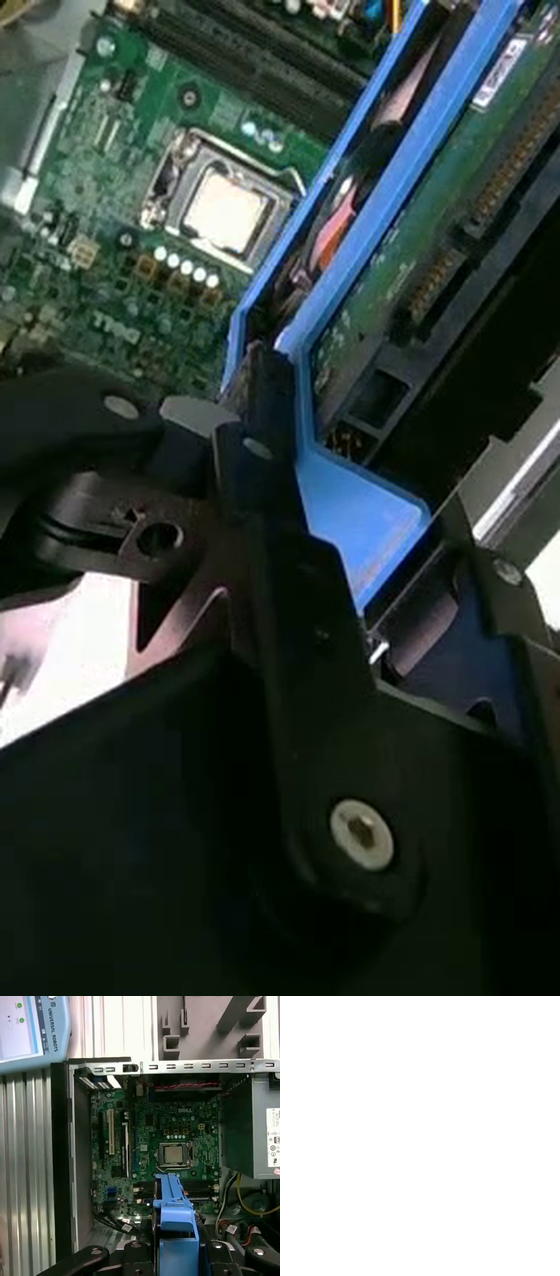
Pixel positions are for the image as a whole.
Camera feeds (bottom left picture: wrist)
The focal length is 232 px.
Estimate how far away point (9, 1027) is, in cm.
42.6
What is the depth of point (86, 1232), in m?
0.398
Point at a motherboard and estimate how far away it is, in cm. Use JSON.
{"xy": [164, 1142], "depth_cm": 44.0}
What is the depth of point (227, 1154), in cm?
42.4
